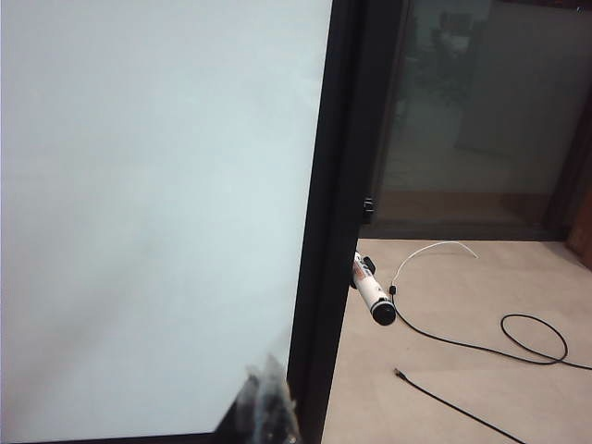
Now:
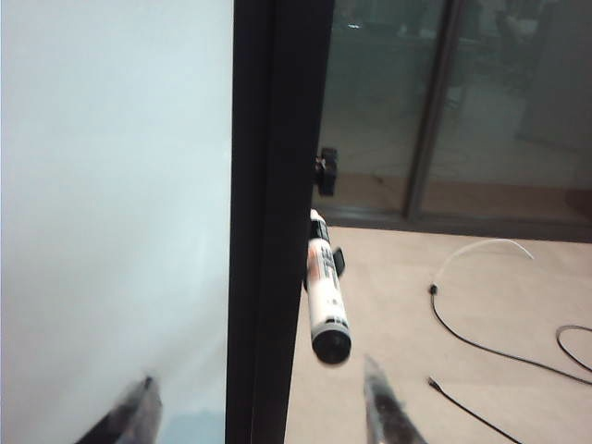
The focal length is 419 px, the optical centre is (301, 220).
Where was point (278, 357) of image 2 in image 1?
[331, 332]
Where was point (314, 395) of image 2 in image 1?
hidden
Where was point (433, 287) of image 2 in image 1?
[392, 288]
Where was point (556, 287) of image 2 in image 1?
[497, 281]
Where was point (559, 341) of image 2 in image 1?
[503, 328]
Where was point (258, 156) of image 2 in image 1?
[328, 202]
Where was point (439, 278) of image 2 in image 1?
[397, 280]
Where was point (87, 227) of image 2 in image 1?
[208, 250]
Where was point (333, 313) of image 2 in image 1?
[381, 295]
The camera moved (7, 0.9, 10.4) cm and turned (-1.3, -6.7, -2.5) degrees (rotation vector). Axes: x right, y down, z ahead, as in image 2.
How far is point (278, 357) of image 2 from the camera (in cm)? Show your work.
In image 1: (331, 332)
Lens distortion: small
Corrected for the turn = (331, 332) rotated by (1.3, 6.7, 2.5) degrees = (376, 326)
Disparity in x = 376 − 278 = 98 px
Pixels from centre = 376 − 301 = 75 px
Depth = (focal length × move right − pixels from centre × move ahead) ÷ disparity = (419 × 7 − 75 × 10.4) ÷ 98 = (2933 − 780) ÷ 98 = 2153 ÷ 98 = 22.0 cm
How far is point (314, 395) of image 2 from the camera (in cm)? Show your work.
In image 1: hidden, so can't triangulate
Depth by eye ≈ 113.8 cm
